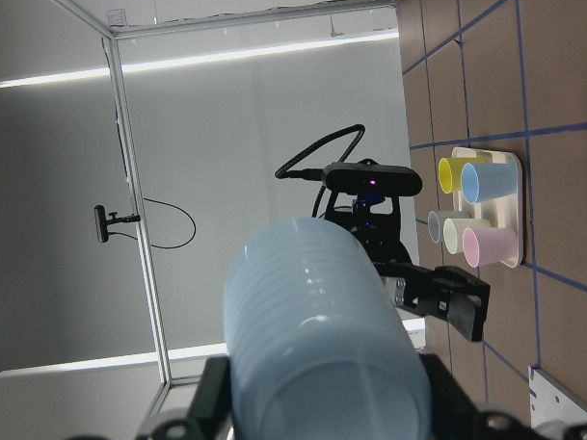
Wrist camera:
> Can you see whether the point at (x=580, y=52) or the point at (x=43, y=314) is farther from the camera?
the point at (x=43, y=314)
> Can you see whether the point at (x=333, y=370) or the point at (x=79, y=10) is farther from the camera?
the point at (x=79, y=10)
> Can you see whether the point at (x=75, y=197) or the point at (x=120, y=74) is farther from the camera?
the point at (x=75, y=197)
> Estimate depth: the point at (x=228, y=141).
about 2.02m
